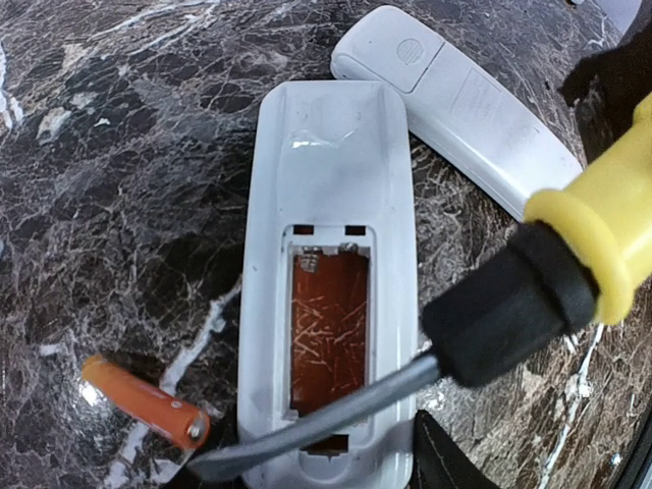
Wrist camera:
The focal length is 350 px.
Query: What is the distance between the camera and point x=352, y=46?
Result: It's roughly 11.9 cm from the lens.
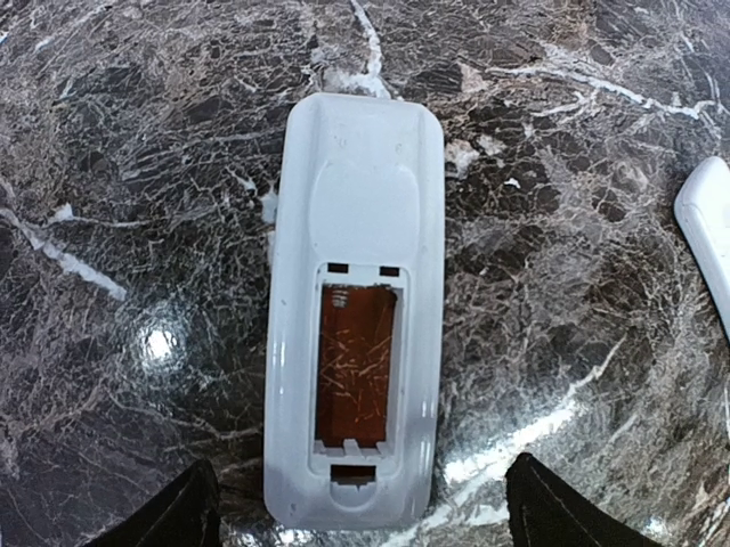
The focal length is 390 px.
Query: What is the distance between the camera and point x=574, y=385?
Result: It's roughly 12.7 cm from the lens.
